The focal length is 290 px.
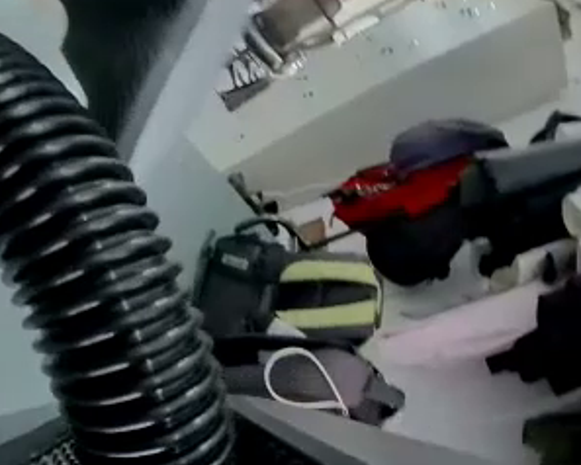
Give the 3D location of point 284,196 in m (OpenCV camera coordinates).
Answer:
(-0.028, -0.197, 1.658)

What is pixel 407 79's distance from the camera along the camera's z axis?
1.27 metres

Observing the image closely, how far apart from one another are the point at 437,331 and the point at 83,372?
717 millimetres

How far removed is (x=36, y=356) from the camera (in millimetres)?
318

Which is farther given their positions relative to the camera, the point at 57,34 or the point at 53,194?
the point at 57,34

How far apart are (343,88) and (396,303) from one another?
39.65 inches

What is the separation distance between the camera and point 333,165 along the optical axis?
155.1 centimetres

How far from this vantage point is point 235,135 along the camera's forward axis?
179.6 centimetres

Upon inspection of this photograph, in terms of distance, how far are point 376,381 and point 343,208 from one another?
664 millimetres

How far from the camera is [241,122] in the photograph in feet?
6.28

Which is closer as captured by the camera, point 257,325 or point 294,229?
point 257,325

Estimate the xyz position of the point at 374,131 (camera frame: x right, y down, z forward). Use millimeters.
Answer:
(406, -463, 1437)

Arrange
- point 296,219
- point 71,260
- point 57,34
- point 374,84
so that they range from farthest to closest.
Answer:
1. point 296,219
2. point 374,84
3. point 57,34
4. point 71,260

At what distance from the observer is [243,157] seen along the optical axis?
60.48 inches

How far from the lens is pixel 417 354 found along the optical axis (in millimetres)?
653

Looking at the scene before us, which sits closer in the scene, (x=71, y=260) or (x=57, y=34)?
(x=71, y=260)

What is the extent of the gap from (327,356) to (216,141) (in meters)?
1.69

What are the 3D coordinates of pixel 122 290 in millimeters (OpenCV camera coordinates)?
(-34, 12, 53)

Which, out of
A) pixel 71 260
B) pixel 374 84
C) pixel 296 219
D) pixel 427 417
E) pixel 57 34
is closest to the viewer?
pixel 71 260

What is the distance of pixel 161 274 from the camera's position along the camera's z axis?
0.06 metres

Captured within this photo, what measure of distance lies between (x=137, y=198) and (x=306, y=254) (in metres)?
0.62

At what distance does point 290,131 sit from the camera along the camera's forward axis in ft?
4.74

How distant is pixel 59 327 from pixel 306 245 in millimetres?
1067
